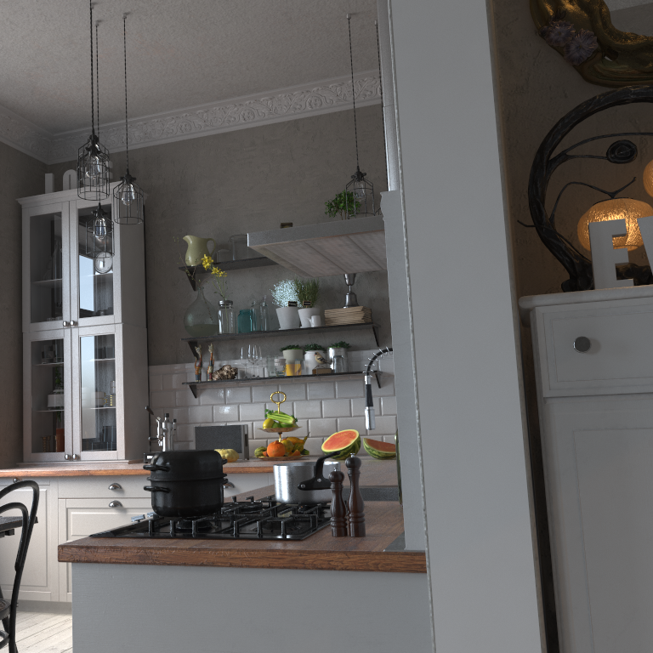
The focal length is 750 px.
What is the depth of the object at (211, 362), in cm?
509.2
